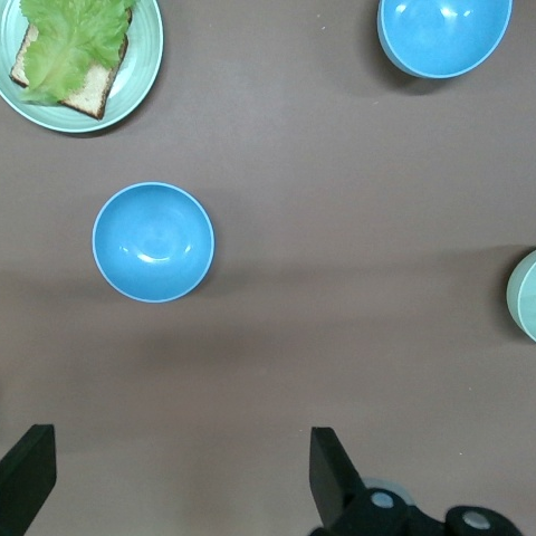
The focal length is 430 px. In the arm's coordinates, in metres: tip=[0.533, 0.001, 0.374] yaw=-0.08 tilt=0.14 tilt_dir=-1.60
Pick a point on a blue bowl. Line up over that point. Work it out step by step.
Blue bowl: at (153, 233)
Where the gripper would land: (200, 259)
Offset right in the image ≈ -0.055 m
Offset up in the image ≈ 0.028 m
Image right, in the arm's axes = (cos(yaw), sin(yaw)) = (cos(-0.08), sin(-0.08)) = (0.997, -0.080)
Image up, in the arm's axes = (-sin(yaw), cos(yaw)) = (0.080, 0.997)
Move = offset right · image right + offset up · image up = -0.055 · (0.997, -0.080) + 0.028 · (0.080, 0.997) = (-0.053, 0.032) m
Target = tip + move = (0.533, 0.001) + (-0.053, 0.032) = (0.480, 0.033) m
Distance to move = √((-0.053)² + 0.032²) = 0.062 m
Lined up to begin with (within 0.02 m)? 0.062 ≥ 0.02, so no
